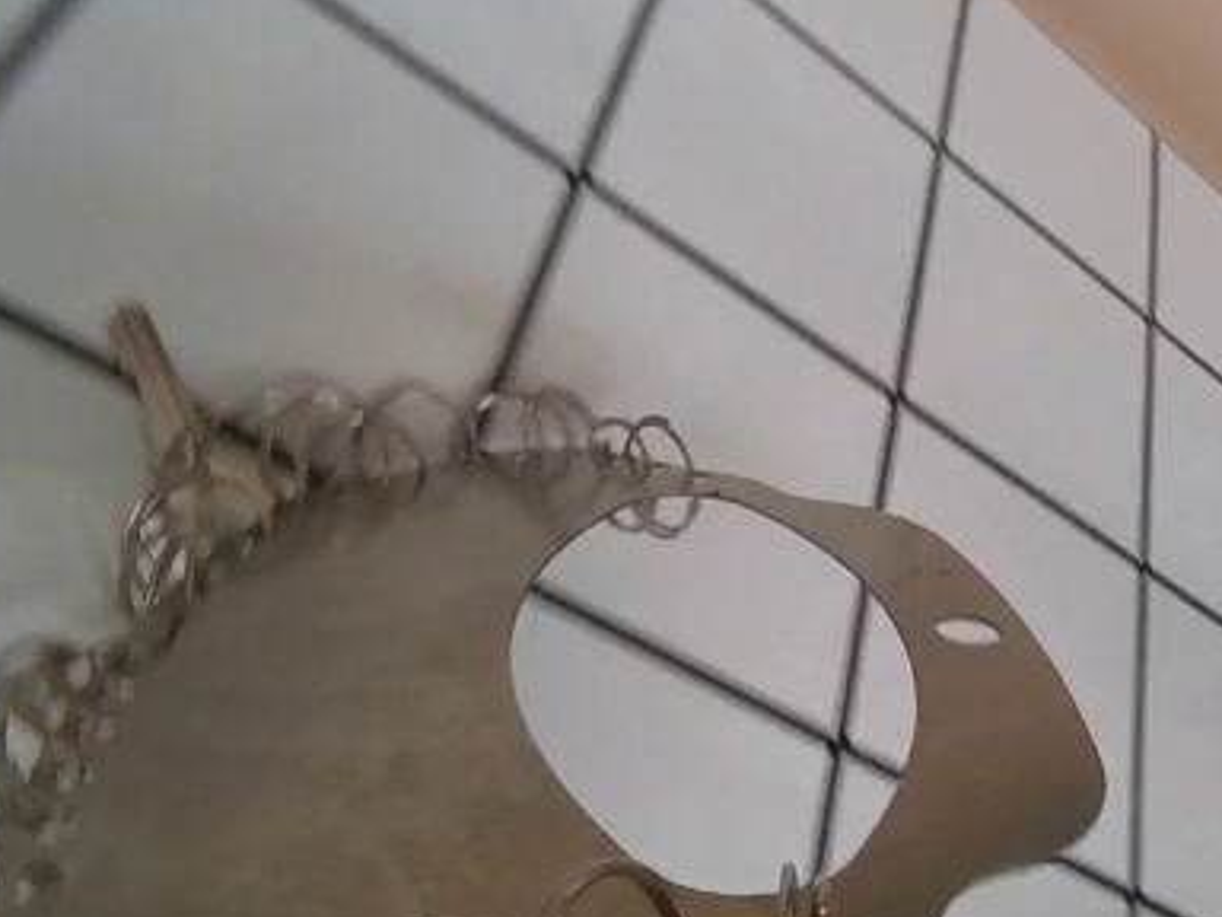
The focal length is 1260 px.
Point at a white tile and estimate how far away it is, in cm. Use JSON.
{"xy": [746, 144], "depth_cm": 33.0}
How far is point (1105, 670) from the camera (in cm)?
34.5
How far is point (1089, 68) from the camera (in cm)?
46.8
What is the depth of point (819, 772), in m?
0.272
